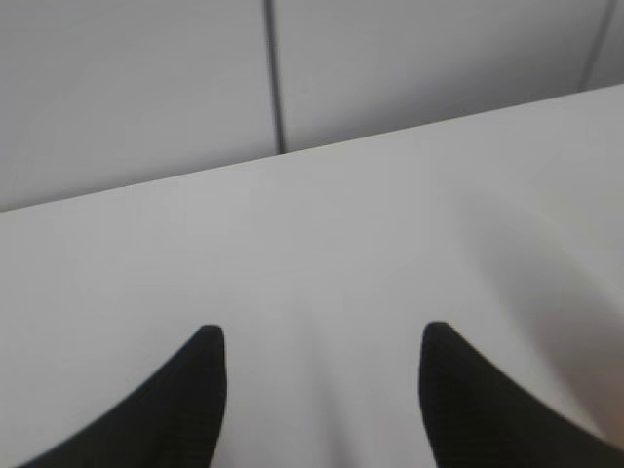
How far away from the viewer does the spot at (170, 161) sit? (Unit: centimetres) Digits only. 42.5
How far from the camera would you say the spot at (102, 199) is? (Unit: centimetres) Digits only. 39.4
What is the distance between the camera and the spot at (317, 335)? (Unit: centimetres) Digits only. 27.6
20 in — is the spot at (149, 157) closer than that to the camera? Yes.
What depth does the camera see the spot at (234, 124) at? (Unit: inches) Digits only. 16.6
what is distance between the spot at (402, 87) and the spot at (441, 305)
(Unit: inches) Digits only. 9.5
